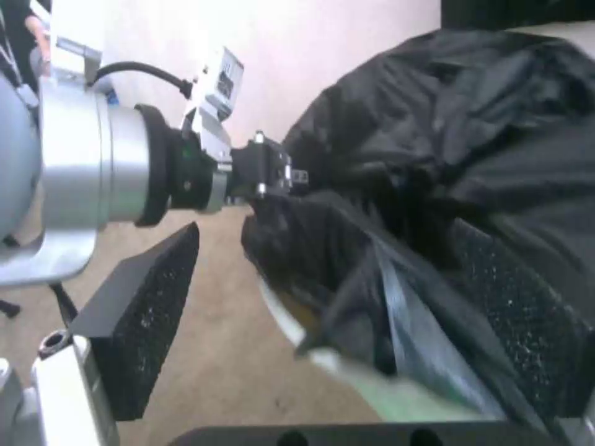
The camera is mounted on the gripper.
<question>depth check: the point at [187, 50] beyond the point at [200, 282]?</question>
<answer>yes</answer>
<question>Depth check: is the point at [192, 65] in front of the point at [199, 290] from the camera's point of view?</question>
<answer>no</answer>
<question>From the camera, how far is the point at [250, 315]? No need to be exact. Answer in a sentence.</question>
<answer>It's 73 cm away.</answer>
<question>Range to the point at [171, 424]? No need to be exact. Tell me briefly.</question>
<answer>58 cm, roughly.</answer>
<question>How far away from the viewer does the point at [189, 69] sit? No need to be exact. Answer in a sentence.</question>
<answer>I'd say 107 cm.</answer>
